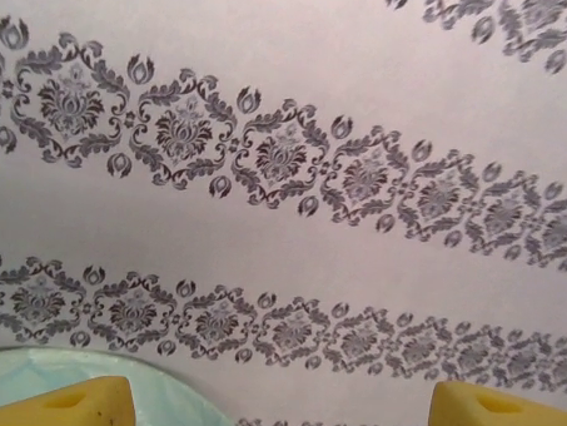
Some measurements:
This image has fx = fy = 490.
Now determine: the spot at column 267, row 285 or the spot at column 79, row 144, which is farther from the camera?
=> the spot at column 267, row 285
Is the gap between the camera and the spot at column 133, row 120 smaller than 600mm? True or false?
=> true
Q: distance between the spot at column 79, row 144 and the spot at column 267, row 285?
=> 155mm
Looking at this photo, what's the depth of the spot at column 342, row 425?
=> 448mm
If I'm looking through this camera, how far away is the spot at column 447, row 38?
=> 285mm
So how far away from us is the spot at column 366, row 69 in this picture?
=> 284mm
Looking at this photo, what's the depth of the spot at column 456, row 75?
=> 298mm
